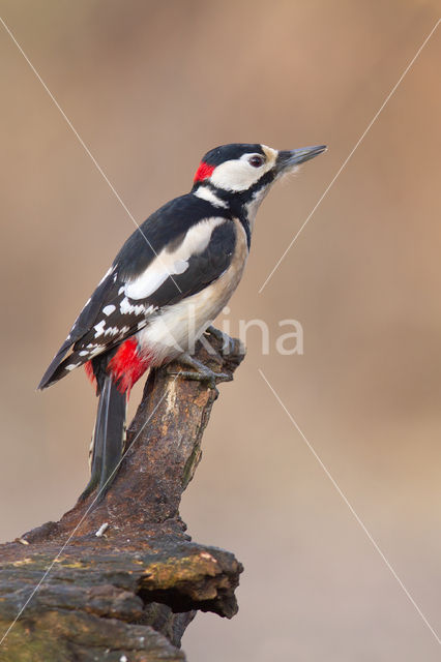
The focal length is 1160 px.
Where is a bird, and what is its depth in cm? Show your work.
Pixel: (169, 289)
Edges: (82, 497), (259, 146)
Apparent span = √((259 - 82)² + (497 - 146)²) = 393 px
True span ≈ 21.0 cm
Depth = focal length · true span / apparent span = 1160 · 21.0 / 393 = 62.0 cm
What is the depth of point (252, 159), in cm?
67.6
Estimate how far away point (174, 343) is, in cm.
61.2
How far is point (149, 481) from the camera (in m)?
0.543
